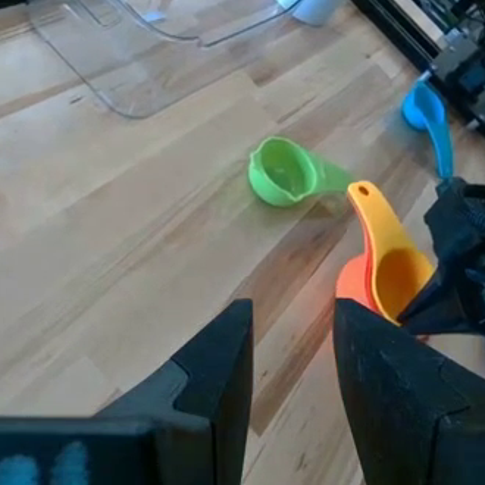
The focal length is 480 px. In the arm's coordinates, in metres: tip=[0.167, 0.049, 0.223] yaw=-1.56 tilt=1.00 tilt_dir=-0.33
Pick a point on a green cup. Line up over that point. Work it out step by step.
Green cup: at (290, 174)
Spot straight below the gripper: (90, 458)
Offset right in the image: about 0.142 m
Offset up in the image: about 0.265 m
Image right, in the arm's axes = (cos(yaw), sin(yaw)) = (cos(-1.56), sin(-1.56)) = (0.011, -1.000)
Image up, in the arm's axes = (-sin(yaw), cos(yaw)) = (1.000, 0.011)
Move = offset right * image right + offset up * image up = 0.142 * (0.011, -1.000) + 0.265 * (1.000, 0.011) = (0.267, -0.139) m
Goal = tip + move = (0.167, 0.049) + (0.267, -0.139) = (0.434, -0.090) m
Distance to move = sqrt(0.267^2 + (-0.139)^2) = 0.301 m
Lined up before the move (within 0.02 m)? 0.301 >= 0.02, so no
